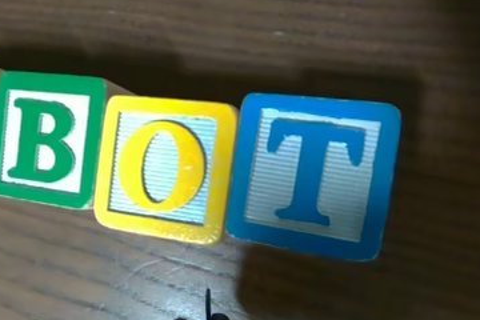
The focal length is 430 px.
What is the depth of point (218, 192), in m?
0.091
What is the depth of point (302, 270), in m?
0.116
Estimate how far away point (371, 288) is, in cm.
11.1
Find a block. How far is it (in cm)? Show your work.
Pixel: (316, 152)
Opposite edges: (235, 163), (391, 184)
Apparent size = √((391 − 235)² + (184 − 163)²) = 157 px
Physical size ≈ 3.0 cm
Depth = focal length × physical size / apparent size = 430 × 3.0 / 157 = 8.2 cm
